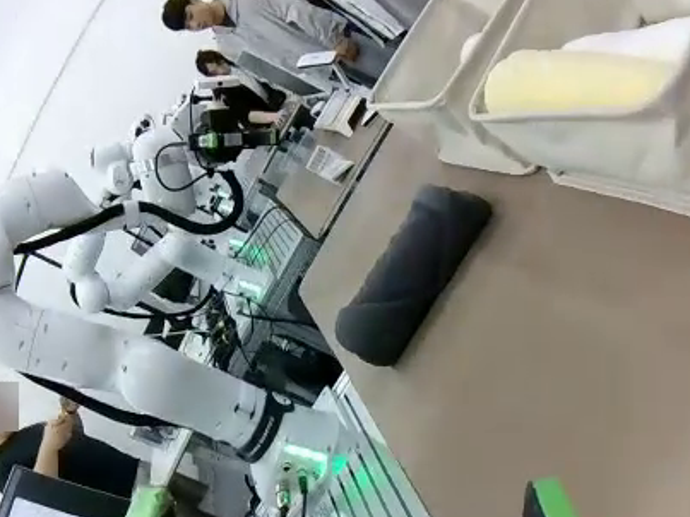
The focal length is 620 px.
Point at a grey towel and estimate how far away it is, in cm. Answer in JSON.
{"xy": [411, 273], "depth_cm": 66.1}
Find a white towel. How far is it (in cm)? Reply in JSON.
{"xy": [642, 38], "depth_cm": 42.1}
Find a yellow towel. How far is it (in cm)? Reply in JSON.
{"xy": [574, 81], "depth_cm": 40.2}
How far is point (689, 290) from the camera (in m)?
0.384
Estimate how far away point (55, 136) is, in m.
4.370
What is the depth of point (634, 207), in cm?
46.6
